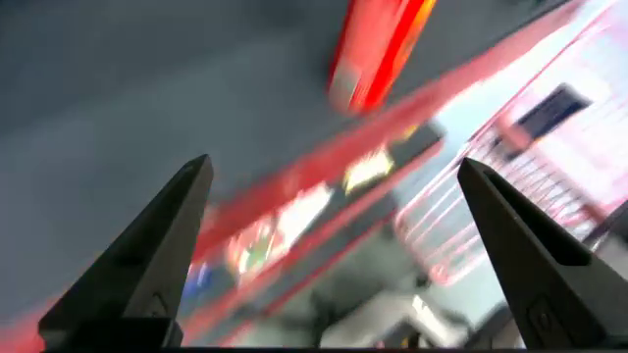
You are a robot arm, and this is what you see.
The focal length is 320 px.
**Question:** Quick one: depth of the point at <307, 307>? Measure in centimeters. Number only.
**Answer:** 107.8

**Question:** Quick one: depth of the point at <76, 123>? Measure in centimeters. Number only.
**Answer:** 28.1

**Question:** Quick one: depth of the point at <513, 121>? Measure in centimeters. Number only.
**Answer:** 68.6

**Question:** Quick one: depth of the point at <50, 143>? Measure in centimeters. Number only.
**Answer:** 27.0

**Question:** Quick one: depth of the point at <466, 26>? Measure in centimeters. Number only.
**Answer:** 40.9

**Question:** Quick one: depth of the point at <211, 138>? Measure in centimeters. Number only.
**Answer:** 28.9

**Question:** Estimate the distance from the camera to the point at <573, 96>. Measure in centimeters. Number only.
**Answer:** 59.0

**Question:** Compute the norm of the vector from the point at <307, 307> to the point at <513, 121>. Measure in centimeters. Number only.
**Answer:** 80.7

